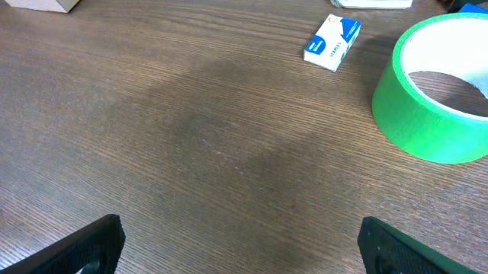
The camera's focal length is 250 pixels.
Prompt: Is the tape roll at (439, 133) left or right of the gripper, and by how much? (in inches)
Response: Approximately 4.7 in to the right.

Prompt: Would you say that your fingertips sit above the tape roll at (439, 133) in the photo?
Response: No.

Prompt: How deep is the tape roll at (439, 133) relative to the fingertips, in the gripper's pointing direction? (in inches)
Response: 2.6 in along the approach axis.

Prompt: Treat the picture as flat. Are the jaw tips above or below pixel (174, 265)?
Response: In the picture, the jaw tips are above pixel (174, 265).

